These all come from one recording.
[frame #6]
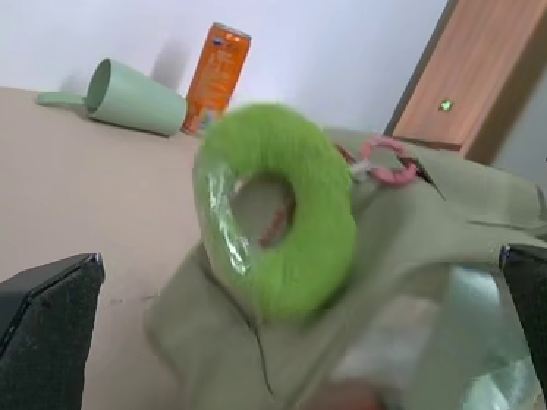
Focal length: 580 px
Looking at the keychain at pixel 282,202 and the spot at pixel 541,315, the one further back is the keychain at pixel 282,202.
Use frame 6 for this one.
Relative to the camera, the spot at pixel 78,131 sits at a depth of 630 mm.
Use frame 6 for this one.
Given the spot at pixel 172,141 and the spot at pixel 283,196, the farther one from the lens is the spot at pixel 172,141.
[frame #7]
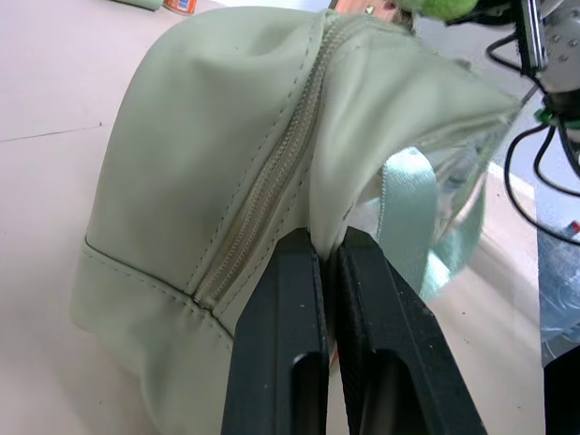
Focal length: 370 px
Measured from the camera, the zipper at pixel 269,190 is 105 mm away.
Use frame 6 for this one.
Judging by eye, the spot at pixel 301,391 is 200 mm from the camera.
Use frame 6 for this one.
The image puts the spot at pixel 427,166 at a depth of 238 mm.
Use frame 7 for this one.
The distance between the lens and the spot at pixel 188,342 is 118 mm.
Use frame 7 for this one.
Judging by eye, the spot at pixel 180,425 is 123 mm from the camera.
